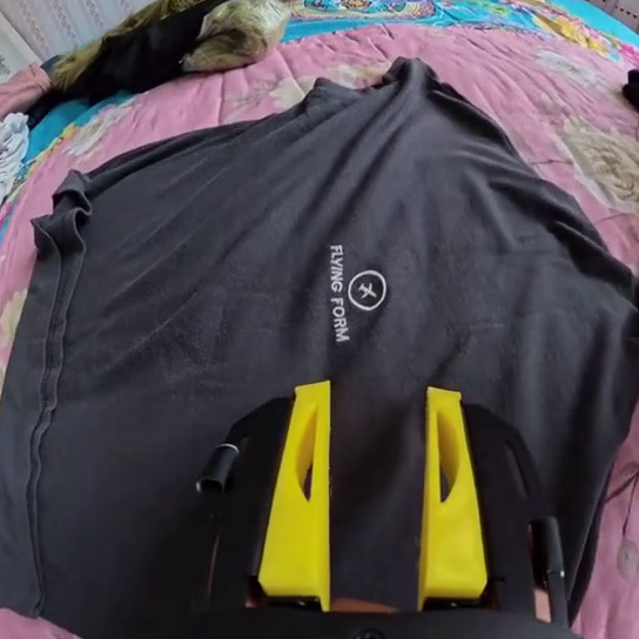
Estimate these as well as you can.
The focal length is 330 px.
The distance from the camera to the spot at pixel column 314, row 310 is 21.2 cm.
Comparing how far the spot at pixel column 348, row 563 and the spot at pixel column 591, row 293 are from the camera, the farther is the spot at pixel column 591, row 293.
From the camera's viewpoint, the farther of the spot at pixel column 585, row 215 and the spot at pixel column 584, row 389 is the spot at pixel column 585, row 215.
The segment joining the spot at pixel column 585, row 215 and the spot at pixel column 177, row 410 has a length of 36.1 cm.
The spot at pixel column 177, row 410 lies at roughly 19.6 cm from the camera.
The distance of the spot at pixel column 557, row 375 from the spot at pixel column 591, row 293 is about 8.7 cm.
